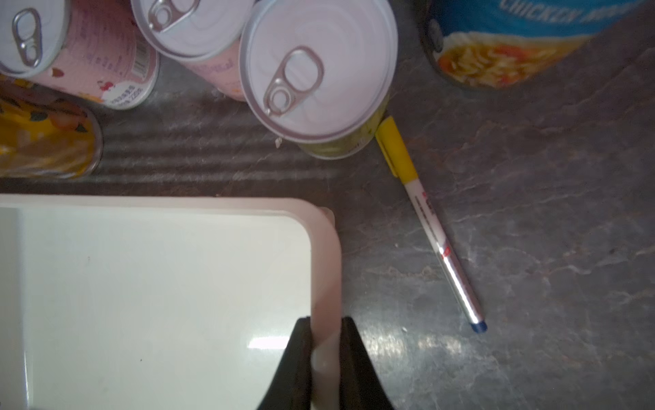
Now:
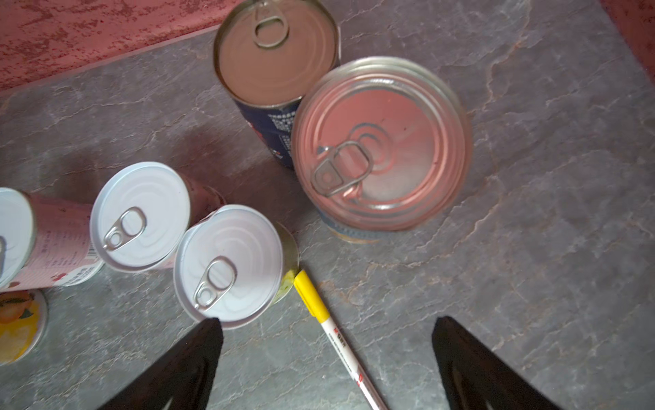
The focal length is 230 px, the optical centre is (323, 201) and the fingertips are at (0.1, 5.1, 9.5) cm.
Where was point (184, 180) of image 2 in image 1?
out of view
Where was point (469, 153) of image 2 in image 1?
out of view
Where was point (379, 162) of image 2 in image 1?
out of view
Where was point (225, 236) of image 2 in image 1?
[309, 15]
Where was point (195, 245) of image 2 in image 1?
[268, 26]
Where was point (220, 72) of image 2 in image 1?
out of view
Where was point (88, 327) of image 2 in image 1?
[142, 156]
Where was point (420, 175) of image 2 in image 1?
out of view
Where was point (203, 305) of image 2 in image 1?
[276, 111]
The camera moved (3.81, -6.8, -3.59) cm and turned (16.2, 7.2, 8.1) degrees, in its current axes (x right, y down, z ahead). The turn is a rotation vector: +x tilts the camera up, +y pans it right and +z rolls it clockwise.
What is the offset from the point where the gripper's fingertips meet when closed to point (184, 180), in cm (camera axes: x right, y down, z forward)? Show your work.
Same point in image 1: out of view, so can't triangulate
Depth by eye ≈ 17.2 cm
Right of the camera ≈ -10.4 cm
Down from the camera ≈ -1.4 cm
Offset = (right, down, depth) - fingertips = (-10.4, -1.4, 17.2) - (0.1, 5.1, 9.5) = (-10.5, -6.5, 7.7) cm
Is that point where the fingertips would close? no
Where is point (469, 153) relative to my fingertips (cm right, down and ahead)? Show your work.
Same point in image 1: out of view, so can't triangulate
Depth by eye ≈ 10.9 cm
Right of the camera ≈ 6.9 cm
Down from the camera ≈ -2.1 cm
Offset = (right, down, depth) - fingertips = (6.9, -2.1, 10.9) - (0.1, 5.1, 9.5) = (6.8, -7.2, 1.4) cm
Is that point where the fingertips would close? no
